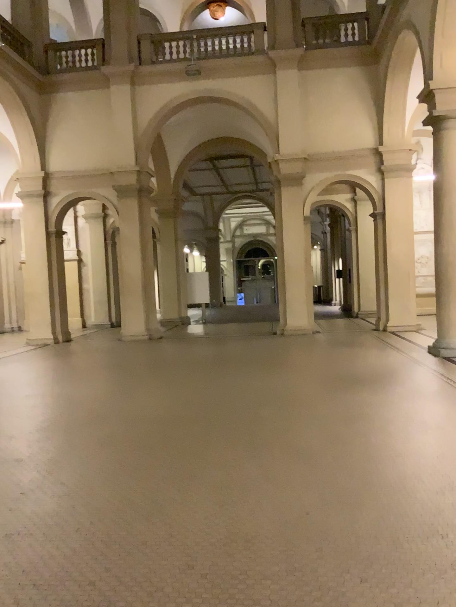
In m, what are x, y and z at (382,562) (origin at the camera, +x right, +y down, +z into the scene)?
(0.79, 1.35, 2.57)

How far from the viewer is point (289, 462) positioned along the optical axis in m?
3.97

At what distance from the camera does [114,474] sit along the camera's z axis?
3.89 m

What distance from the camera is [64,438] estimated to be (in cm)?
477

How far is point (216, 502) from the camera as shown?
3314 mm

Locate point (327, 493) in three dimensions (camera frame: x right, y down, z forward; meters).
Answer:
(0.68, 1.32, 3.39)

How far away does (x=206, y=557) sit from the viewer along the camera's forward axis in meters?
2.67

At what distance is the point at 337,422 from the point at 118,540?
8.70 feet

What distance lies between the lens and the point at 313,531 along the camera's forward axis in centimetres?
290

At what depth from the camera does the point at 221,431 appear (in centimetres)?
482

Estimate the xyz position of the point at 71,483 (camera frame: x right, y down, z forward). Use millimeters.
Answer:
(-1150, 1382, 3732)

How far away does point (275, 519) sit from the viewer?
306 cm

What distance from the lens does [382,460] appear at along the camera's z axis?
3936mm

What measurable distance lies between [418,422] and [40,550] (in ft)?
11.4
